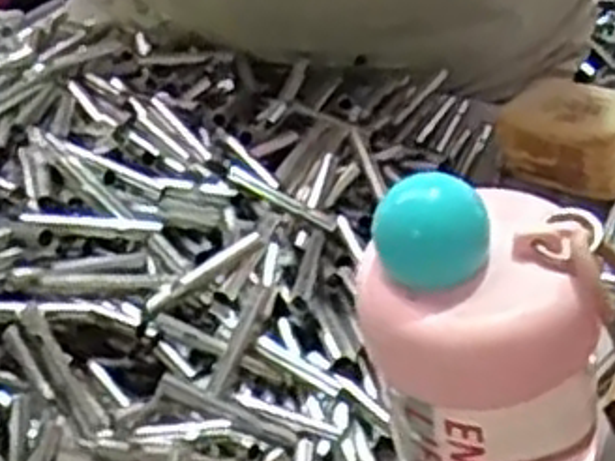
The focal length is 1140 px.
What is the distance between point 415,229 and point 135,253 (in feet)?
0.652

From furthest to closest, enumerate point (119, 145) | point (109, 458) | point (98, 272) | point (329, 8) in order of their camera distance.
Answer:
1. point (329, 8)
2. point (119, 145)
3. point (98, 272)
4. point (109, 458)

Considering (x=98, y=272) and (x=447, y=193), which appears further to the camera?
(x=98, y=272)

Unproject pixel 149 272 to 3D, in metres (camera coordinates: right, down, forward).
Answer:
(-0.077, 0.020, 0.564)

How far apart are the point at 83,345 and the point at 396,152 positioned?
8.73 inches

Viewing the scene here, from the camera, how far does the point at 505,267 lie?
1.368ft

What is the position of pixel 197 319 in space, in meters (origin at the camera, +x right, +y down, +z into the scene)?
(-0.053, 0.043, 0.558)

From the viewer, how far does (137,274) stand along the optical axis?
56.0 centimetres

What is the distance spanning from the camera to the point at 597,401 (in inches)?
19.85

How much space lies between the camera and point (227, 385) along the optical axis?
21.27 inches

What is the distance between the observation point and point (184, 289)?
0.550m

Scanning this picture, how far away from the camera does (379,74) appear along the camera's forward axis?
76.9 centimetres

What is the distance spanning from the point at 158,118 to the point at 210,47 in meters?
0.131

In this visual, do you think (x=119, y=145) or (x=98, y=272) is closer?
(x=98, y=272)

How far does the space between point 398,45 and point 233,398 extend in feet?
0.959

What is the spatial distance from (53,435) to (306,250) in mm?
173

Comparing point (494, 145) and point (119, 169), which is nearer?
point (119, 169)

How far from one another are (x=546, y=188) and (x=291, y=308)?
0.180 metres

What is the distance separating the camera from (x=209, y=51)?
0.763 metres

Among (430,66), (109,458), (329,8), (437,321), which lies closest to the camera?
(437,321)

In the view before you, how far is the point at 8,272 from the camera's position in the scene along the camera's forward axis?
540 mm

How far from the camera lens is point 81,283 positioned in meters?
0.546

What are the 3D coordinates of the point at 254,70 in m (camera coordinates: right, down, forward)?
(-0.035, -0.106, 0.758)
